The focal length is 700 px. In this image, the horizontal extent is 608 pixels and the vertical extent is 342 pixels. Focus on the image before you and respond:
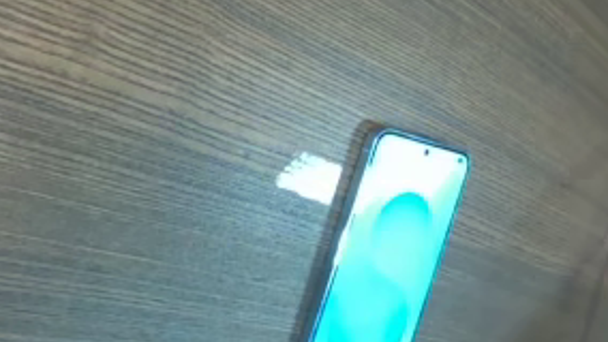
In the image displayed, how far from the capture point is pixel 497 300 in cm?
42.1

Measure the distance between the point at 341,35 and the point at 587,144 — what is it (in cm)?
21.9

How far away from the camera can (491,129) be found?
1.230ft

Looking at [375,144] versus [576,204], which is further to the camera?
[576,204]

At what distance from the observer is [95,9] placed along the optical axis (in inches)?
9.01

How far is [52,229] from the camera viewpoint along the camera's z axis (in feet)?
0.797

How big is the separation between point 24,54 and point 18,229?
0.060 meters

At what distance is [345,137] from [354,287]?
0.235 ft

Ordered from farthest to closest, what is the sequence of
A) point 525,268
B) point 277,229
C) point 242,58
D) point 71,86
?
point 525,268 > point 277,229 > point 242,58 > point 71,86

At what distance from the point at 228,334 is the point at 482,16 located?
197 mm

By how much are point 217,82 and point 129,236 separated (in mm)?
66

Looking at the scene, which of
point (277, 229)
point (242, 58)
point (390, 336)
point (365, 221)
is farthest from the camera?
point (390, 336)

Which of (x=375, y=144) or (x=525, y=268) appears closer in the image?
(x=375, y=144)

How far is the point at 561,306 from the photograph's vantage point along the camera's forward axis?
469 millimetres

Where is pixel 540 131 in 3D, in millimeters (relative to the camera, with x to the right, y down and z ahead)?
(137, -24, 403)

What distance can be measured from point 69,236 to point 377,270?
5.91 inches

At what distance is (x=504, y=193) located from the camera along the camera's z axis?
15.62 inches

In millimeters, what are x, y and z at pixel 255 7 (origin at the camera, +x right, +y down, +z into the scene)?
(-19, -64, 266)

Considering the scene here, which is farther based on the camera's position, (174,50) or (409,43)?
(409,43)

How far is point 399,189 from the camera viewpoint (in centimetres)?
33.2

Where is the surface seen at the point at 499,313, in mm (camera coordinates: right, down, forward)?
(116, 83, 426)

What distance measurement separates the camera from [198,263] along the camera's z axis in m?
0.284

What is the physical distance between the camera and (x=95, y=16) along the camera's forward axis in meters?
0.229
